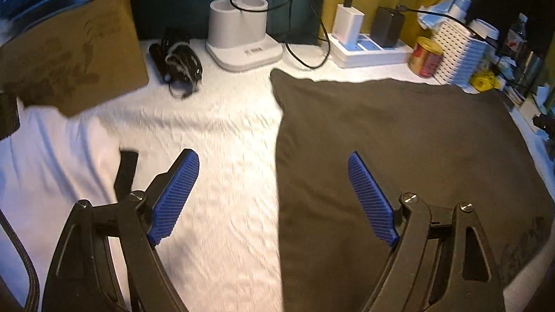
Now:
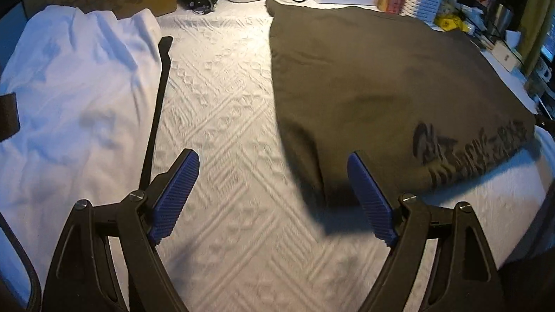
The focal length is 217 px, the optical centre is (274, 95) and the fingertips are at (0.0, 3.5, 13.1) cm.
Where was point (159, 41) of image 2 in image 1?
[116, 173]
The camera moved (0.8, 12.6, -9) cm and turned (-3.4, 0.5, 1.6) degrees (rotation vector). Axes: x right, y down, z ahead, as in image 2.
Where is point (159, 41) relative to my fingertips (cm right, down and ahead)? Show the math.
In image 1: (116, 173)
Lens distortion: too large to triangulate
Depth: about 22.5 cm
Right of the camera: about -13.6 cm
Down from the camera: about -6.4 cm
Offset = (right, down, depth) - fingertips = (-13.6, -6.4, 22.5) - (0.0, 3.5, 13.1) = (-13.6, -9.9, 9.4) cm
Is that point where the fingertips would close? no
